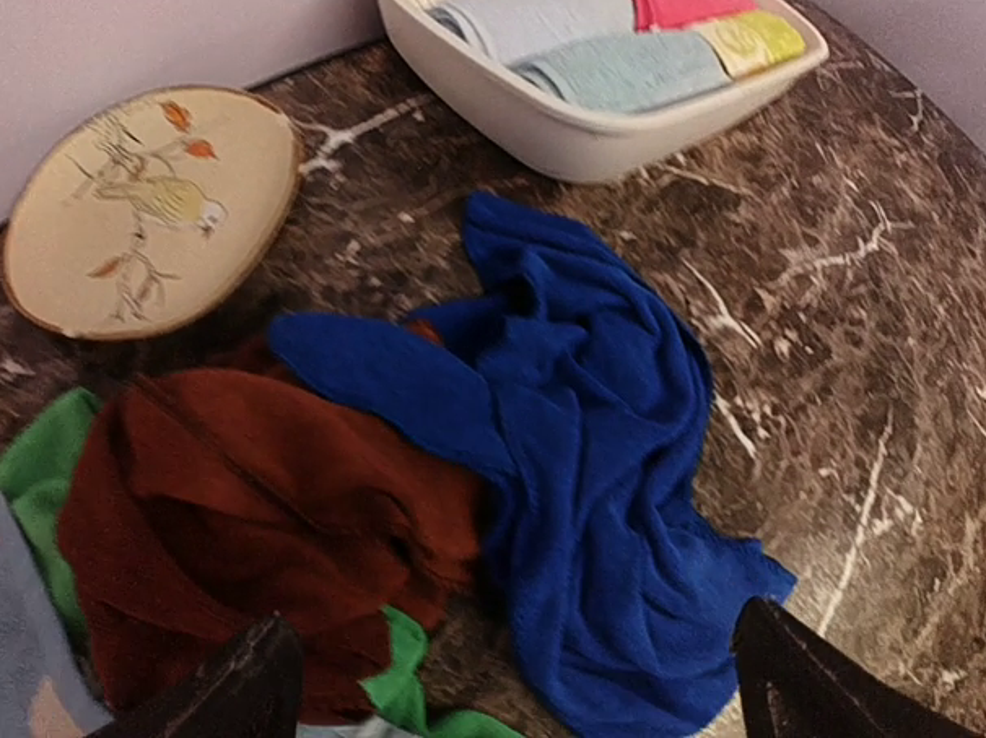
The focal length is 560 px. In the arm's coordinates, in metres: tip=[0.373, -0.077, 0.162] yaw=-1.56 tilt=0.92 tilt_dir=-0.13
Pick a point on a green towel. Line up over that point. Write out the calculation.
Green towel: pixel (38, 465)
Spot straight below the gripper: (457, 631)
Gap right in the picture ≈ -0.206 m
Gap up in the picture ≈ 0.049 m
Picture right, in the arm's axes = (cos(yaw), sin(yaw)) = (cos(-1.56), sin(-1.56)) = (0.011, -1.000)
Picture up, in the arm's axes = (-sin(yaw), cos(yaw)) = (1.000, 0.011)
Move = gap right · picture right + gap up · picture up = -0.206 · (0.011, -1.000) + 0.049 · (1.000, 0.011) = (0.047, 0.207) m
New position = tip + move = (0.373, -0.077) + (0.047, 0.207) = (0.420, 0.130) m
Distance to move = √(0.047² + 0.207²) = 0.212 m
Lined up before the move (within 0.02 m)? 0.212 ≥ 0.02, so no
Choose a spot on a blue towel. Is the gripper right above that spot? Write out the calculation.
Blue towel: pixel (570, 387)
Spot straight below the gripper: (457, 631)
Gap right in the picture ≈ 0.052 m
Gap up in the picture ≈ 0.114 m
Picture right, in the arm's axes = (cos(yaw), sin(yaw)) = (cos(-1.56), sin(-1.56)) = (0.011, -1.000)
Picture up, in the arm's axes = (-sin(yaw), cos(yaw)) = (1.000, 0.011)
Move = gap right · picture right + gap up · picture up = 0.052 · (0.011, -1.000) + 0.114 · (1.000, 0.011) = (0.115, -0.051) m
New position = tip + move = (0.373, -0.077) + (0.115, -0.051) = (0.488, -0.128) m
Distance to move = √(0.115² + (-0.051)²) = 0.126 m
Lined up (within 0.02 m)? 0.126 ≥ 0.02, so no
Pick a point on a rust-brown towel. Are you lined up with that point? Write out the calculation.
Rust-brown towel: pixel (236, 498)
Spot straight below the gripper: (457, 631)
Gap right in the picture ≈ -0.072 m
Gap up in the picture ≈ 0.035 m
Picture right, in the arm's axes = (cos(yaw), sin(yaw)) = (cos(-1.56), sin(-1.56)) = (0.011, -1.000)
Picture up, in the arm's axes = (-sin(yaw), cos(yaw)) = (1.000, 0.011)
Move = gap right · picture right + gap up · picture up = -0.072 · (0.011, -1.000) + 0.035 · (1.000, 0.011) = (0.034, 0.072) m
New position = tip + move = (0.373, -0.077) + (0.034, 0.072) = (0.407, -0.005) m
Distance to move = √(0.034² + 0.072²) = 0.080 m
Lined up (within 0.02 m)? 0.080 ≥ 0.02, so no
